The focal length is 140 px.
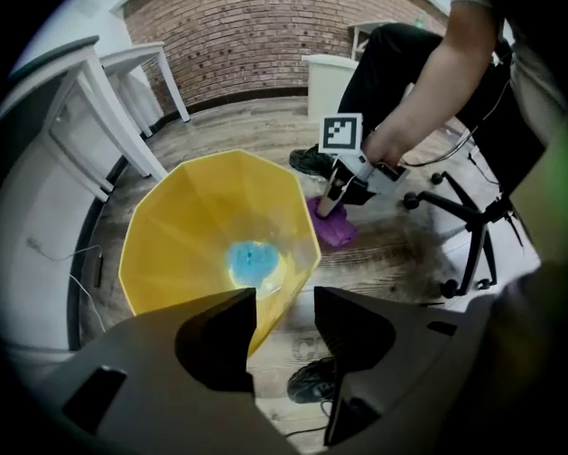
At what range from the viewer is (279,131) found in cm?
68.4

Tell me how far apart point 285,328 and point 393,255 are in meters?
0.40

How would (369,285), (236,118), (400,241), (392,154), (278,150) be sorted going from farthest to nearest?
(236,118) → (278,150) → (400,241) → (369,285) → (392,154)

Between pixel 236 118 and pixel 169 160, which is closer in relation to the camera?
pixel 169 160

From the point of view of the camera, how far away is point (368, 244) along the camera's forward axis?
0.40 meters

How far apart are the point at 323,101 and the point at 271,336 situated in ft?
3.68

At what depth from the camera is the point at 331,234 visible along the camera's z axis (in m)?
0.26

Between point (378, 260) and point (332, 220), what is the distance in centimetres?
26.0

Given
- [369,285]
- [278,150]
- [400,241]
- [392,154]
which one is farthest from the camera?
[278,150]

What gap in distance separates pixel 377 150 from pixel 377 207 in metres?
0.35

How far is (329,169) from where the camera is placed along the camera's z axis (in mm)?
469

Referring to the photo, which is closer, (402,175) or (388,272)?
(402,175)

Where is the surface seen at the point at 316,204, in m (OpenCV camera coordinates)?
(0.069, -0.048, 0.282)

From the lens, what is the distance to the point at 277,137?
0.65 meters

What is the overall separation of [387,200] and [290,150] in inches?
19.17

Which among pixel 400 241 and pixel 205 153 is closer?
pixel 400 241

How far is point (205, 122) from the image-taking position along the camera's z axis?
2.721ft

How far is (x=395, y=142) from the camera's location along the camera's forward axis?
0.15m

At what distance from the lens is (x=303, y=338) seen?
29.8 centimetres

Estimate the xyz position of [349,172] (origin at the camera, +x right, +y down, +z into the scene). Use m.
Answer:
(0.108, -0.090, 0.200)

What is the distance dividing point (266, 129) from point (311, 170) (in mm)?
450

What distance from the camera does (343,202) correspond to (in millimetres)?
269

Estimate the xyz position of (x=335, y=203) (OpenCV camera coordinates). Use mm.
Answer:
(93, -42, 236)
